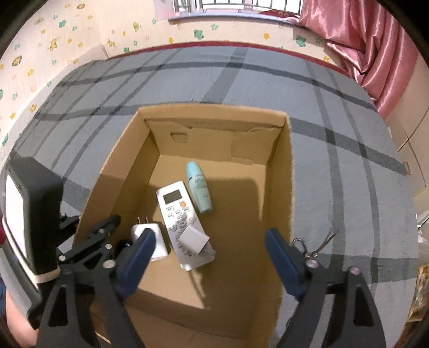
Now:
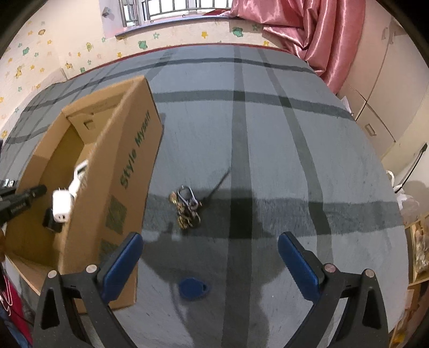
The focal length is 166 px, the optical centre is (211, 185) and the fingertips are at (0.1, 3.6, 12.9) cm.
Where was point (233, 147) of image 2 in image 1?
[334, 203]
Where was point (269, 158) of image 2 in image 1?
[356, 217]
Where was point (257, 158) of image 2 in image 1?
[349, 216]
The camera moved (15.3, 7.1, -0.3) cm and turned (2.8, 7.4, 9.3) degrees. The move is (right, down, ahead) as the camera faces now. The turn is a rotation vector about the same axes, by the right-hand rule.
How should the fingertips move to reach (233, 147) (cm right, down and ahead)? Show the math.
Match in image 1: (334, 203)
Lens distortion: too large to triangulate
Depth by eye ≈ 26.2 cm
Right of the camera ≈ 3.5 cm
Down from the camera ≈ -6.2 cm
From the fingertips = (right, down, depth) − fingertips = (3.5, -6.2, 26.2) − (0.1, 3.6, 12.9) = (3.4, -9.8, 13.3) cm
Is that point where the fingertips would close? no
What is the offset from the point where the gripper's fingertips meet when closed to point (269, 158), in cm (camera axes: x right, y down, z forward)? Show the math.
Match in image 1: (356, 217)
Lens distortion: too large to triangulate
Depth by eye ≈ 24.7 cm
Right of the camera ≈ 9.1 cm
Down from the camera ≈ -4.3 cm
From the fingertips = (right, down, depth) − fingertips = (9.1, -4.3, 24.7) − (0.1, 3.6, 12.9) = (9.0, -7.9, 11.8) cm
Is that point where the fingertips would close? no
